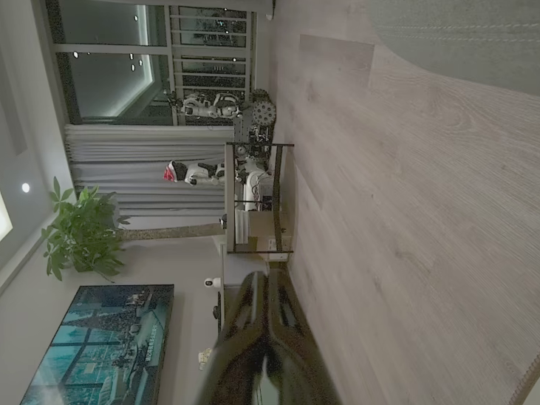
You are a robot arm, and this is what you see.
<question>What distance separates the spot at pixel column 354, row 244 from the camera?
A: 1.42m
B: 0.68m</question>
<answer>A: 1.42m</answer>
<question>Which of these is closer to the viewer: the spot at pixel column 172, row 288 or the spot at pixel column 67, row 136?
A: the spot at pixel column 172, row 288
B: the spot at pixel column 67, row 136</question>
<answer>A: the spot at pixel column 172, row 288</answer>
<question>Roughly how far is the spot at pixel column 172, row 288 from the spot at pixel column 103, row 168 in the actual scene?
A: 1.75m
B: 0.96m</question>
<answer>A: 1.75m</answer>
